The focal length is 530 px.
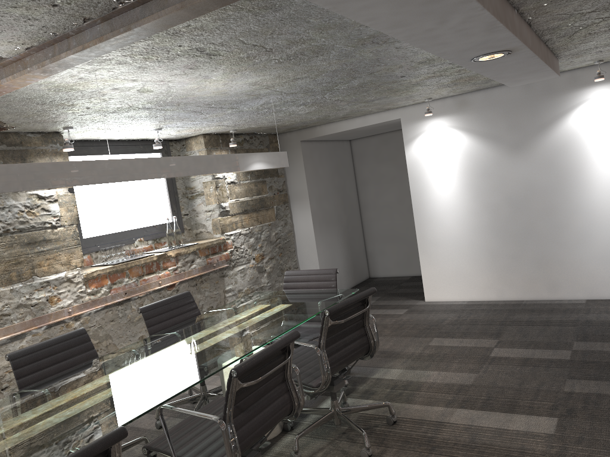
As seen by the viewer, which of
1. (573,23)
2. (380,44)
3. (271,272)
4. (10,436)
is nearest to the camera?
(10,436)

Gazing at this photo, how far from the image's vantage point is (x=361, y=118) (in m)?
5.94

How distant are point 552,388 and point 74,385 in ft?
9.05

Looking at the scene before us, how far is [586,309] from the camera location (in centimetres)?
474

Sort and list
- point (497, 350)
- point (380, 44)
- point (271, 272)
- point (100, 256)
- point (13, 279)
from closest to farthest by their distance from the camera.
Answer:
point (380, 44) → point (13, 279) → point (497, 350) → point (100, 256) → point (271, 272)

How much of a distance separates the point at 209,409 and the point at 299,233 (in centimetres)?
411

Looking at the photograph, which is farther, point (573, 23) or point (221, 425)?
point (573, 23)

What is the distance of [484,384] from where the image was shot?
3.49 meters

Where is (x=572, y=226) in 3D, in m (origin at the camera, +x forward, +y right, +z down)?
(5.00, 2.53, -0.02)

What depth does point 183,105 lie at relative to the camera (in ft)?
12.0

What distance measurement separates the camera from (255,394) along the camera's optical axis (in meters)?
2.23

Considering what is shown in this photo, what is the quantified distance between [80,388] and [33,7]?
5.40ft

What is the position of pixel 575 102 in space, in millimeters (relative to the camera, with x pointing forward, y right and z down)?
(4832, 2477, -1152)

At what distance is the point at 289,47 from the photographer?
256 centimetres

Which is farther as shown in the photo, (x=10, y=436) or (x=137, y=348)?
(x=137, y=348)

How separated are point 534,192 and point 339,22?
3.56 meters

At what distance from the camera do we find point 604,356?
3.65 metres

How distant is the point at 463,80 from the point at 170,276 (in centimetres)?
308

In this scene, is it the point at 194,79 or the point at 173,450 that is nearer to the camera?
the point at 173,450

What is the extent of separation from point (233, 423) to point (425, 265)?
4093mm

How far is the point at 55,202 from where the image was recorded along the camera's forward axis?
12.8 ft

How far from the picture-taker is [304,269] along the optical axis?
21.8 feet

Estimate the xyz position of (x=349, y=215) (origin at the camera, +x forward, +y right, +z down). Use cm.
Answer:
(734, 62, -19)
